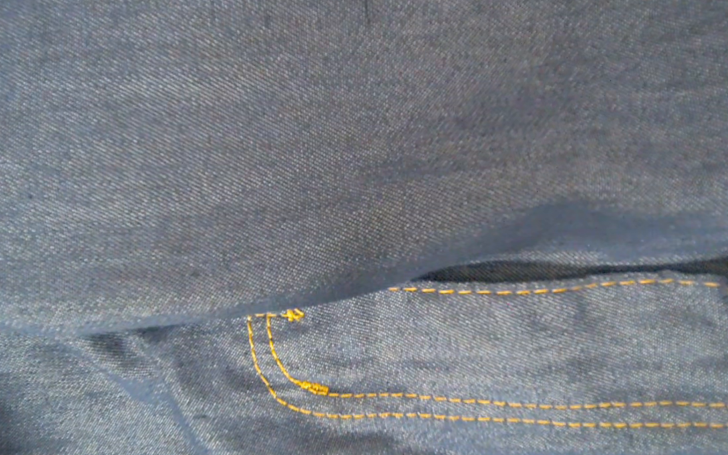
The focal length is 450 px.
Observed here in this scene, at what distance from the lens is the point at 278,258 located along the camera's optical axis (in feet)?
0.462

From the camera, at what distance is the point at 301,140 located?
0.439 feet

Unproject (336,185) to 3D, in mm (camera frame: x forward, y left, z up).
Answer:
(137, 9, 12)

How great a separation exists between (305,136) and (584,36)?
0.083 m

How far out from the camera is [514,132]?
135mm

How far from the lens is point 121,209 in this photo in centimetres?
13.5

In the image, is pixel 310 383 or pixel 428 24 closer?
pixel 428 24

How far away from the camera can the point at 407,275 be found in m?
0.143

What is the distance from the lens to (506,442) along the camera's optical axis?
0.508 feet

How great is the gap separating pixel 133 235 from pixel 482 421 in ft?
0.421

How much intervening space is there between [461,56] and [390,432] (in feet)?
0.383

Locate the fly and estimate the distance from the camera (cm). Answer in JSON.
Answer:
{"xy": [482, 399], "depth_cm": 15.1}

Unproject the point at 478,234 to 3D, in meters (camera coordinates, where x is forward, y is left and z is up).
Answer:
(0.140, -0.035, -0.002)

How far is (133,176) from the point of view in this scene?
134 mm

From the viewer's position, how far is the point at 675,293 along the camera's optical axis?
0.142 meters

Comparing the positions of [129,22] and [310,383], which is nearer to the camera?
[129,22]

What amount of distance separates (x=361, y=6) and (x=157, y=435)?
150mm
